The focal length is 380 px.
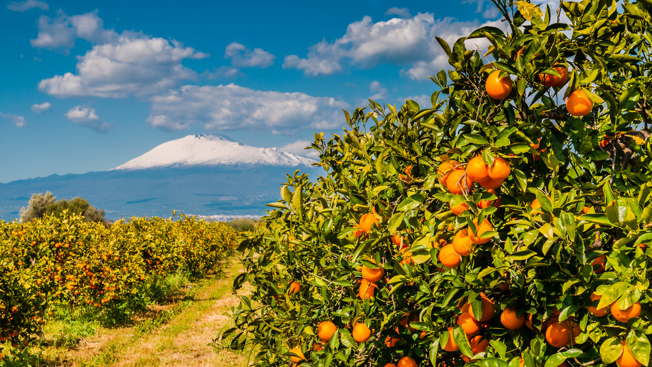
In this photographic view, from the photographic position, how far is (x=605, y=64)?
1176mm

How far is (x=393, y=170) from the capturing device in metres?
1.61

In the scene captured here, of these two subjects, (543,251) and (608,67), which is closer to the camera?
(543,251)

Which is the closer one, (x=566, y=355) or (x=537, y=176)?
(x=566, y=355)

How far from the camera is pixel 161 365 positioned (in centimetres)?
558

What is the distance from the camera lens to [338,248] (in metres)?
1.99

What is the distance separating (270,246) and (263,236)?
0.43 feet

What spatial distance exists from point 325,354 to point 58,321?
7.60 metres

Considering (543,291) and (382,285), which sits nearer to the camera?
(543,291)

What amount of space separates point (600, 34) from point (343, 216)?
59.2 inches

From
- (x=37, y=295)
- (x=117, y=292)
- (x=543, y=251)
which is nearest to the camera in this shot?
(x=543, y=251)

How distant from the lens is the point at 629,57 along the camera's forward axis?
1.32m

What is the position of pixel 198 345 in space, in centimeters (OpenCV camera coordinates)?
(-220, 280, 659)

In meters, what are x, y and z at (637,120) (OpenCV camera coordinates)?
(1.23, -0.25, 1.51)

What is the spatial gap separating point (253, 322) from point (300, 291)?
323 mm

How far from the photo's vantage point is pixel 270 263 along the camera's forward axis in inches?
87.4

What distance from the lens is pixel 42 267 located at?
673 centimetres

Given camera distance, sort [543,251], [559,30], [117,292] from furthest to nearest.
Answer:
[117,292] > [559,30] > [543,251]

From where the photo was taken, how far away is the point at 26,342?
435 centimetres

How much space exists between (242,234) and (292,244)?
553 millimetres

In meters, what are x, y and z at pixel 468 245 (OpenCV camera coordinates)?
(0.44, 0.19, 1.20)

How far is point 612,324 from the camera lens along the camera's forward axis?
1.03m

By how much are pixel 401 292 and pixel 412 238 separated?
0.75 feet
